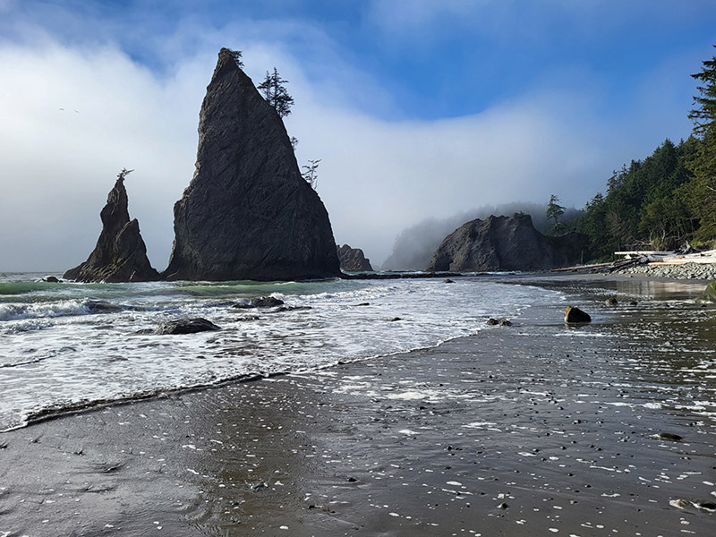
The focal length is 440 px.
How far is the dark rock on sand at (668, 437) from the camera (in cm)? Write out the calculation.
Opposite edges: (656, 434), (682, 439)
True span: about 23.1 cm
Apparent span = sqrt((682 - 656)^2 + (439 - 434)^2) = 26 px
Distance from the camera = focal length * true span / apparent span = 440 * 23.1 / 26 = 390.9 cm
